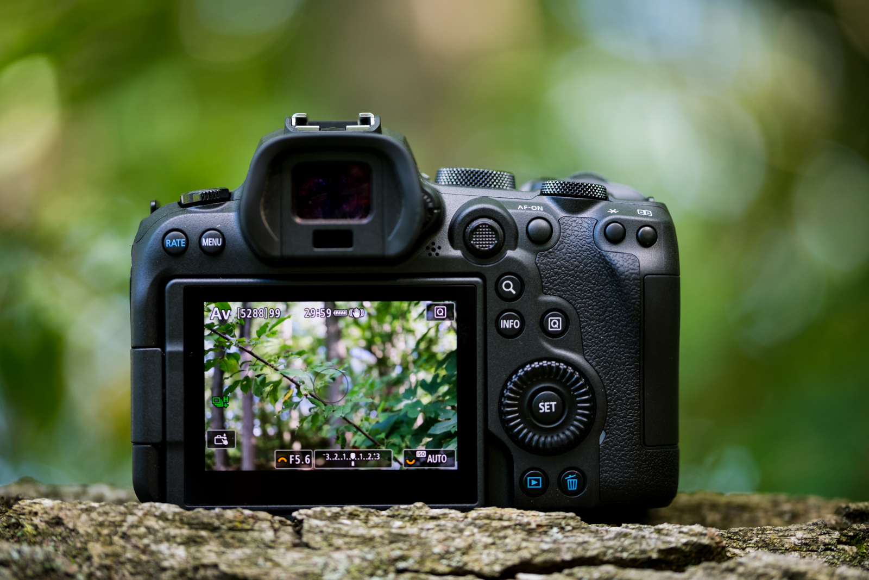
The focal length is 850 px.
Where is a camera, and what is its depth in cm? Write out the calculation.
Location: (404, 335)
Opposite edges: (134, 326), (678, 343)
Size in the image = sqrt((678 - 134)**2 + (343 - 326)**2) = 544 px
Real size ~ 13.6 cm
Depth = focal length * real size / size in the image = 850 * 13.6 / 544 = 21.2 cm
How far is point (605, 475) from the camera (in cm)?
21.5
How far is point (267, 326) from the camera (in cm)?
21.3
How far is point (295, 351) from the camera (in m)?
0.216
